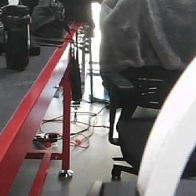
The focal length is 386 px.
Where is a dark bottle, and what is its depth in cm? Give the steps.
Position in the image: (16, 36)
Edges: (16, 5), (16, 71)
Apparent span = 71 - 5 = 66 px
Physical span ≈ 20.9 cm
Distance = focal length × physical span / apparent span = 386 × 20.9 / 66 = 122.2 cm
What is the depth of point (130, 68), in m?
1.841
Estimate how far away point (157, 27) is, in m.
1.827
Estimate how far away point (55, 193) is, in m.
1.912
